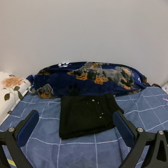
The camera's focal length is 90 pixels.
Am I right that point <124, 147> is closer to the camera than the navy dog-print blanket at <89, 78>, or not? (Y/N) Y
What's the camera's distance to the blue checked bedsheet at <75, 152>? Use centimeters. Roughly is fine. 22 centimeters
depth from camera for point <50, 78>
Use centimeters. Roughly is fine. 51 centimeters
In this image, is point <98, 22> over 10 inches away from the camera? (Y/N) Y
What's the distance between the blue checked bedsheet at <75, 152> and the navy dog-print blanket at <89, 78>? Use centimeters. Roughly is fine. 37 centimeters
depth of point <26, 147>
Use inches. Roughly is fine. 8 inches
